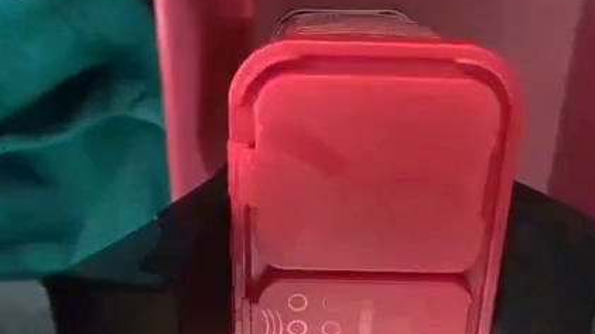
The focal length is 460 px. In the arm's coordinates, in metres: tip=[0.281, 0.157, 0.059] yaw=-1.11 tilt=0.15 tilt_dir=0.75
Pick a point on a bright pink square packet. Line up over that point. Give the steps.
Bright pink square packet: pixel (369, 191)
Going straight down, the gripper lands at: (351, 185)
Gap right in the image ~ 0.001 m
Gap up in the image ~ 0.012 m
Image right, in the arm's axes = (cos(yaw), sin(yaw)) = (cos(-1.11), sin(-1.11)) = (0.445, -0.896)
Image up, in the arm's axes = (-sin(yaw), cos(yaw)) = (0.896, 0.445)
Move = gap right * image right + gap up * image up = 0.001 * (0.445, -0.896) + 0.012 * (0.896, 0.445) = (0.011, 0.004) m
Goal = tip + move = (0.281, 0.157) + (0.011, 0.004) = (0.292, 0.161) m
Length of the move = sqrt(0.011**2 + 0.004**2) = 0.012 m
Lined up already (within 0.02 m)? 0.012 < 0.02, so yes
